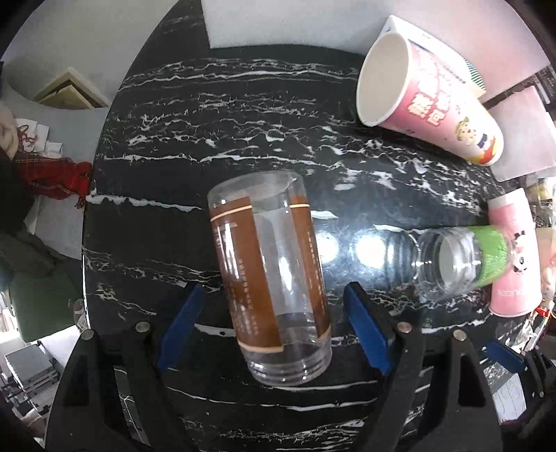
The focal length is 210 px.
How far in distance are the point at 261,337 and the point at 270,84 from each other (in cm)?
20.0

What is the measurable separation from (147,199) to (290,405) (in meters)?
0.233

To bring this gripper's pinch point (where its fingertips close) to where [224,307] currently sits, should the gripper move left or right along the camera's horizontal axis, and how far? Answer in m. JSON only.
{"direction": "left", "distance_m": 0.039}

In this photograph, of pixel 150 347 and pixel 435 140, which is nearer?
pixel 150 347

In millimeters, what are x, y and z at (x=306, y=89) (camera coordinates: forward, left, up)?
(170, -29, 123)

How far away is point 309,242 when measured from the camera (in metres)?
0.107

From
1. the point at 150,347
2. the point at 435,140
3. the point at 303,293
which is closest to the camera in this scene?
the point at 150,347

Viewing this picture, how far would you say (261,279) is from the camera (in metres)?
0.098

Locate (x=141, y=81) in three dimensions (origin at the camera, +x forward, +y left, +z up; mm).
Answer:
(168, 151, 160)

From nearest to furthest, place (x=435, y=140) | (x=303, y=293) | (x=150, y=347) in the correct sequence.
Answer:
(x=150, y=347) → (x=303, y=293) → (x=435, y=140)

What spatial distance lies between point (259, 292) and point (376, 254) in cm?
11.1

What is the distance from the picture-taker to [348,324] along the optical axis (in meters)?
0.157

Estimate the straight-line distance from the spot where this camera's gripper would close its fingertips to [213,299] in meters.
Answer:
0.060

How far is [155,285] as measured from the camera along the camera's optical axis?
156mm

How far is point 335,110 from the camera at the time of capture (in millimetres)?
169

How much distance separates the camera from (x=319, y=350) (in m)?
0.100

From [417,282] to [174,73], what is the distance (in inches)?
12.64

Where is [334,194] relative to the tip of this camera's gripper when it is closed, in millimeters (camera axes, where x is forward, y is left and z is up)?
(33, -47, 57)

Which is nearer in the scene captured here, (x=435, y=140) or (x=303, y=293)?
(x=303, y=293)

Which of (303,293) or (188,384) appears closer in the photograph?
(303,293)

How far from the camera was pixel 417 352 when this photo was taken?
0.056 m

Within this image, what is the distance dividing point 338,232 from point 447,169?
0.150 metres

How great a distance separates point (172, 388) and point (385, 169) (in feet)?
0.964

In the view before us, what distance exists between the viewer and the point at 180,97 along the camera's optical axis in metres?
0.167

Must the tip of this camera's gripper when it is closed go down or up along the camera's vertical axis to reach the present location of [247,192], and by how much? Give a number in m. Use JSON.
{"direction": "up", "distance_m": 0.049}

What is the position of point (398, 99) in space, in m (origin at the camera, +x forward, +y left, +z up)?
(0.105, -0.080, 0.080)

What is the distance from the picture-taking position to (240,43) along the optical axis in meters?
0.169
